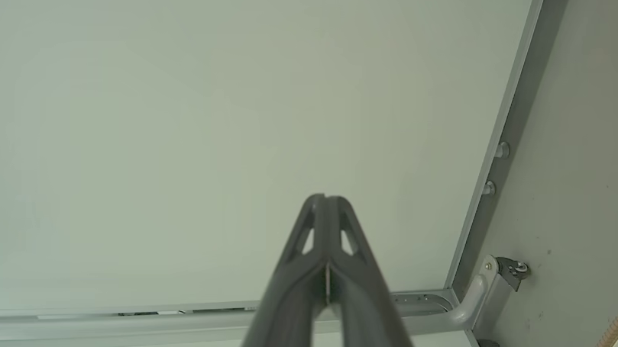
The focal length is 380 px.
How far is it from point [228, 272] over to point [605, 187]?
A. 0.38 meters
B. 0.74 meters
B
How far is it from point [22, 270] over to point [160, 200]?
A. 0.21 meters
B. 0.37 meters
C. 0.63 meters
B
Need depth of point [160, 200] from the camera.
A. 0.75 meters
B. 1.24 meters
A
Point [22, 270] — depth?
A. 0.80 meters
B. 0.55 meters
A
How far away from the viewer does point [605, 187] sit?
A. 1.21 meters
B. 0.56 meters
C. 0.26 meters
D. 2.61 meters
B
